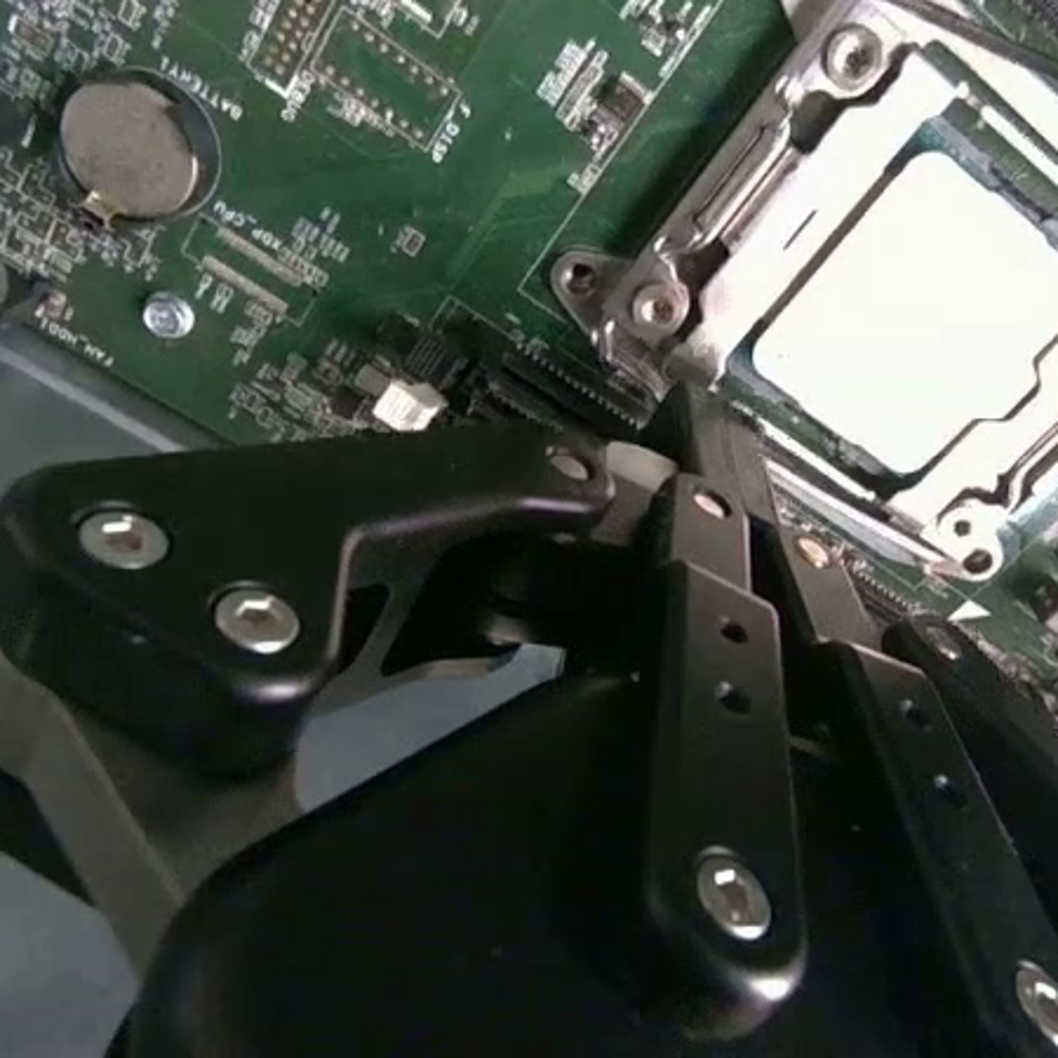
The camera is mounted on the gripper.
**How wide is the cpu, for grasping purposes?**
I'd put it at 4.5 cm.

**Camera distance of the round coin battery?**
Close to 14.0 cm.

